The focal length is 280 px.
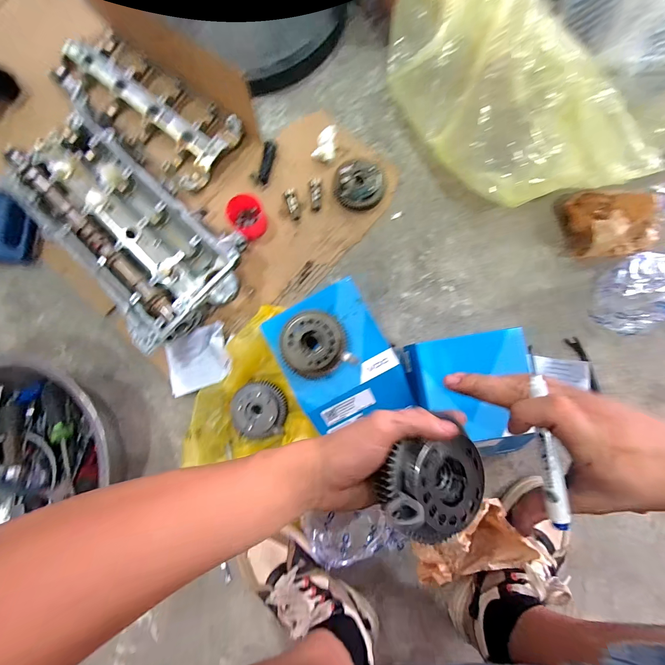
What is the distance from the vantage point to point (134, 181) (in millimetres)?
517

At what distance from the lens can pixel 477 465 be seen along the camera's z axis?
0.231 m

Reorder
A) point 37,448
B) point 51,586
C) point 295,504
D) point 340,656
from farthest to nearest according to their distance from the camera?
point 37,448 > point 340,656 > point 295,504 > point 51,586

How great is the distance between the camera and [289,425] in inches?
19.10

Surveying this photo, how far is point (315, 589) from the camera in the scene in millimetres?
406

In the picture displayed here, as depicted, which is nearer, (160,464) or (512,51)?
(512,51)

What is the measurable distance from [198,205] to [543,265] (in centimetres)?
65.5

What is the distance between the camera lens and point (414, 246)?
0.535 m

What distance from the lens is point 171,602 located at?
0.463 m

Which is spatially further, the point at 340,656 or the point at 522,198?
the point at 522,198

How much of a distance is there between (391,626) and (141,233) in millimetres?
799

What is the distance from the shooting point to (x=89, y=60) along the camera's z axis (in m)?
0.580

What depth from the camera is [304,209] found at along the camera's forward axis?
53.7cm

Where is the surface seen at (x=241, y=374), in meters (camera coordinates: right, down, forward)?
(-0.157, 0.073, 0.487)

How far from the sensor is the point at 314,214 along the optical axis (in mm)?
538

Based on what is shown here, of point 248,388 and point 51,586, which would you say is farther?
point 248,388

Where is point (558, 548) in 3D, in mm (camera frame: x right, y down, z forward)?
(345, 329, 429)

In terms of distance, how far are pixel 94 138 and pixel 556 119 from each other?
0.744 m

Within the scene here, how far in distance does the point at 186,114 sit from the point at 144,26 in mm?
180

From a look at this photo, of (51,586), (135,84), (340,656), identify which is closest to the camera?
(51,586)

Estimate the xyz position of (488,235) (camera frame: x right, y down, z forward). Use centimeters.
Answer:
(28.9, -17.9, 52.1)

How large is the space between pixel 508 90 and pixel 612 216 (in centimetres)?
28.0

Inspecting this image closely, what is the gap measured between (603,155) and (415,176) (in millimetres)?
271
